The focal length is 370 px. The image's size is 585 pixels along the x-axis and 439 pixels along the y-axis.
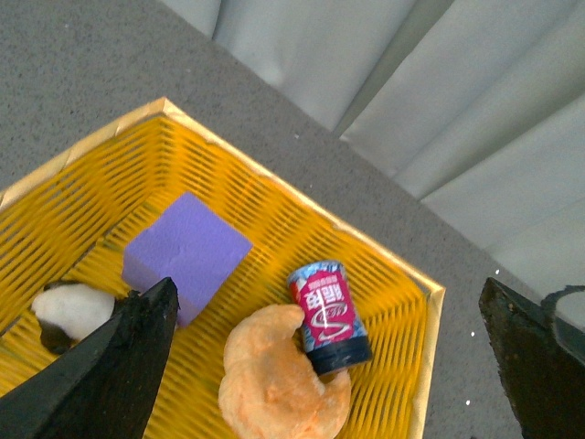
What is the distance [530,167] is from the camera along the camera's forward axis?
0.343 metres

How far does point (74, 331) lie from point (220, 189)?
0.149m

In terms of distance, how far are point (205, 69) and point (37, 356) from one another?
1.047ft

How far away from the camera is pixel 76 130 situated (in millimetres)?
311

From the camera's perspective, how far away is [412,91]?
0.346 metres

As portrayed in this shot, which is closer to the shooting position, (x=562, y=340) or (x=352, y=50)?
(x=562, y=340)

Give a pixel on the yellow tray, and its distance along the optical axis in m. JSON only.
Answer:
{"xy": [401, 274], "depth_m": 0.299}

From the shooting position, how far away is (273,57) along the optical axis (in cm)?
41.7

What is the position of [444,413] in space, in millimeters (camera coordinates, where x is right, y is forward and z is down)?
(135, 321, 168)

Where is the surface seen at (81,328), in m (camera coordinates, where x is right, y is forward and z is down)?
(-0.120, 0.205, 0.059)

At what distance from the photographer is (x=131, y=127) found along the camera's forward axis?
265 millimetres

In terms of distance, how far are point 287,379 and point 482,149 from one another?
0.982 ft

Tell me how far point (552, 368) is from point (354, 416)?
0.215 metres

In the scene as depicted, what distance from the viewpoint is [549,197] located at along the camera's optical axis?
357 millimetres

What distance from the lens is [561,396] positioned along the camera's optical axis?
0.073 m

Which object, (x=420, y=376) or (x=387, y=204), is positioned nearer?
(x=420, y=376)

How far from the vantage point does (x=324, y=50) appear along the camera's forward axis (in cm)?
37.5

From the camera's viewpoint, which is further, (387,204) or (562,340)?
(387,204)
